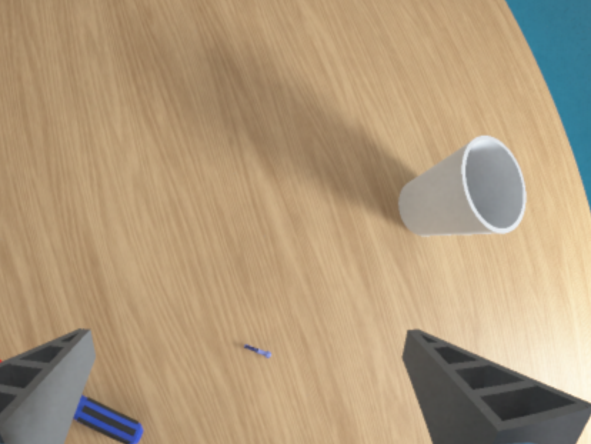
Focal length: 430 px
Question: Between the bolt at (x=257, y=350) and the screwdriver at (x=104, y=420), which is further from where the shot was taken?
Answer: the bolt

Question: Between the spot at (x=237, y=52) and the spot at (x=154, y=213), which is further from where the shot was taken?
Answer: the spot at (x=237, y=52)

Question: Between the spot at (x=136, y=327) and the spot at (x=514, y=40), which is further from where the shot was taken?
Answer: the spot at (x=514, y=40)

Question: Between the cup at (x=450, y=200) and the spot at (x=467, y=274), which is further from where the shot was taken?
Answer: the spot at (x=467, y=274)

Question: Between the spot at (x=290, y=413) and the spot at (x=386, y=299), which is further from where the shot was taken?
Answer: the spot at (x=386, y=299)

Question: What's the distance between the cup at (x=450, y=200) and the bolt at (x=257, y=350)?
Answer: 16.1 centimeters

